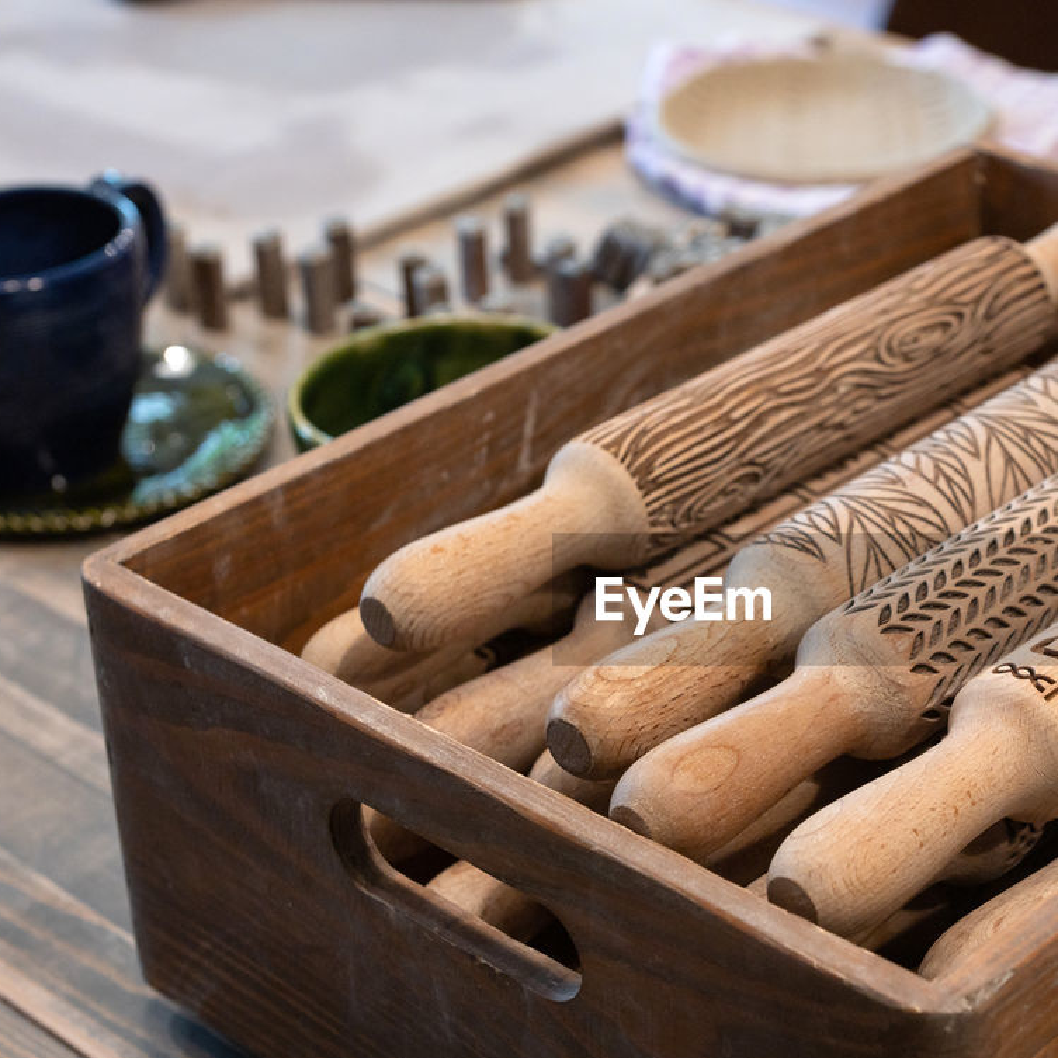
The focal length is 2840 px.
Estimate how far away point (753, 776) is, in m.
0.855
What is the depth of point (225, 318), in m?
1.375
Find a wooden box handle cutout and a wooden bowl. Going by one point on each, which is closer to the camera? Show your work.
Wooden box handle cutout: pixel (460, 921), depth ≈ 86.5 cm
Wooden bowl: pixel (817, 120), depth ≈ 158.6 cm
Compare the depths: 86.5 < 158.6
Closer: wooden box handle cutout
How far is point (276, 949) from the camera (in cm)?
91.8
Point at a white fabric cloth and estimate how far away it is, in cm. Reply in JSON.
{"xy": [1001, 85], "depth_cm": 160.6}
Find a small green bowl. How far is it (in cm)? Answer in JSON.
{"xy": [398, 368], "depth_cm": 119.8}
